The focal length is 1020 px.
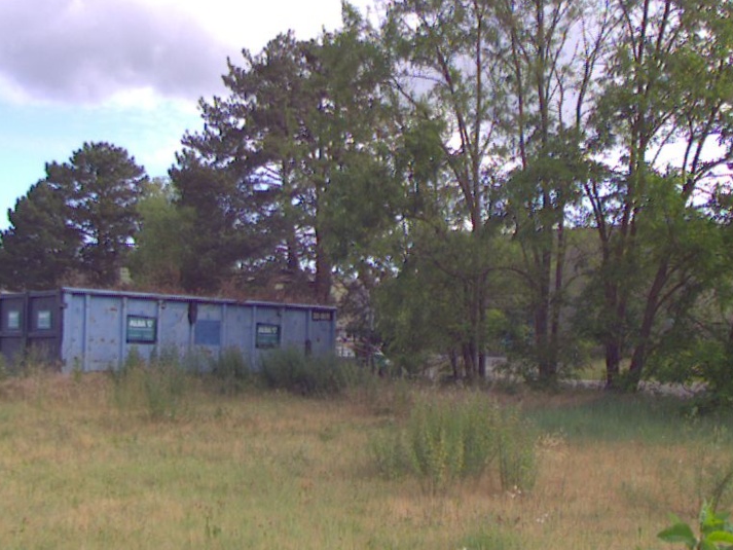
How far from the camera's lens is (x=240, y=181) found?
5707cm

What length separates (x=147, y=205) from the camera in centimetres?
7224

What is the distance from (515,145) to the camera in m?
20.6

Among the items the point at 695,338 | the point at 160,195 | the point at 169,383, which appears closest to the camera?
the point at 169,383

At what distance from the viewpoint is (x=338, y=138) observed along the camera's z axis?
19.7 meters

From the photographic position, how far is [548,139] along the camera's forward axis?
1677 cm

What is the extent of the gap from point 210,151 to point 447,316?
4174cm

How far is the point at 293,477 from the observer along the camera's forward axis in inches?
383

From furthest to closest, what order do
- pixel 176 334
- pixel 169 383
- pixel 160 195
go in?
1. pixel 160 195
2. pixel 176 334
3. pixel 169 383

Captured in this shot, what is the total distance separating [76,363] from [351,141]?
672 cm

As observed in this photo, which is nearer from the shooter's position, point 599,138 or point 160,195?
point 599,138

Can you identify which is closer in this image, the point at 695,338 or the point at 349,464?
the point at 349,464

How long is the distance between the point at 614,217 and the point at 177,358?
9.68 m

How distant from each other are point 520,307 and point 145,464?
11.3 meters

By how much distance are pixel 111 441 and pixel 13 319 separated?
7869 mm

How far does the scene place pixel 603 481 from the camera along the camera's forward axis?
32.7 ft

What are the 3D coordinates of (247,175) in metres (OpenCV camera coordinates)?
(-6.82, -5.44, 58.38)

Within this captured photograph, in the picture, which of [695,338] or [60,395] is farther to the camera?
[695,338]

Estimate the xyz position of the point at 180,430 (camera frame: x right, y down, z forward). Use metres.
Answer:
(-2.37, 1.89, 12.76)

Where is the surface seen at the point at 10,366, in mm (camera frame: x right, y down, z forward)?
(-5394, 1329, 15216)

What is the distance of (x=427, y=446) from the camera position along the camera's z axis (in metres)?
9.53

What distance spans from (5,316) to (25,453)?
29.2 feet

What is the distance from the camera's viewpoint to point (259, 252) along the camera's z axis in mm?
53773
